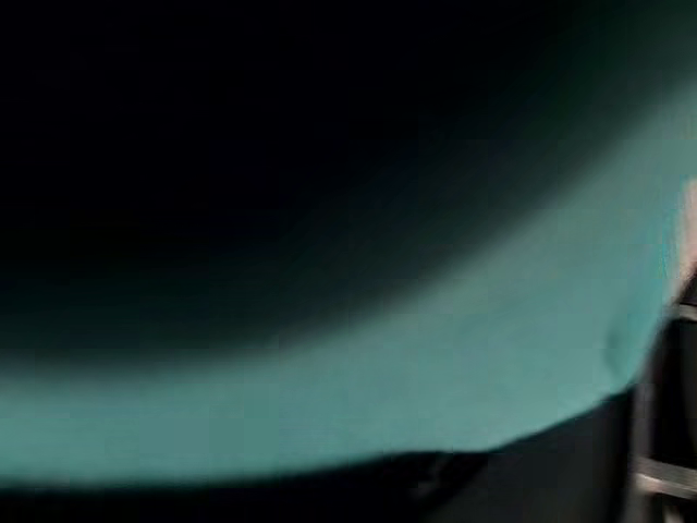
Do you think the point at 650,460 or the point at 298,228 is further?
the point at 650,460

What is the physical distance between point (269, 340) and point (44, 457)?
0.022m

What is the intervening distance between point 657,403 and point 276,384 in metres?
0.193

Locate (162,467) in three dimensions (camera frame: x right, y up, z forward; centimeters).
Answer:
(-1.6, -1.8, 3.2)

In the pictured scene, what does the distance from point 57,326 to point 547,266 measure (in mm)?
57

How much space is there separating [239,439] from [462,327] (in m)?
0.029

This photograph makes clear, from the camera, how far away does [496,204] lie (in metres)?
0.043

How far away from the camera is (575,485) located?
0.045 metres

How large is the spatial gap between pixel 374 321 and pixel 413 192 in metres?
0.019

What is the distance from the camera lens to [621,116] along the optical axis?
42mm

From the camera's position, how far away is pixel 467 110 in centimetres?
4.7

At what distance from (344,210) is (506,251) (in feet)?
0.069

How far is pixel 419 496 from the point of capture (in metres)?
0.070

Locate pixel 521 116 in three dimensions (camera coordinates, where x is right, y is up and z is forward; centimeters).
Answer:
(2.5, 2.2, 4.7)

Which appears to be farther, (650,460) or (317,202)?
(650,460)

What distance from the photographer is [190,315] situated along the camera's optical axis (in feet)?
0.128

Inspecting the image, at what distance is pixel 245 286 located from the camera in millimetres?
41

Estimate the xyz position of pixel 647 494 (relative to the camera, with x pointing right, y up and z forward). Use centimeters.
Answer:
(12.9, -8.8, 13.9)

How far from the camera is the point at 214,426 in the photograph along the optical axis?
34 millimetres

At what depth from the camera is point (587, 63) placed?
0.044 meters

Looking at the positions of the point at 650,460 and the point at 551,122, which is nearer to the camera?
the point at 551,122
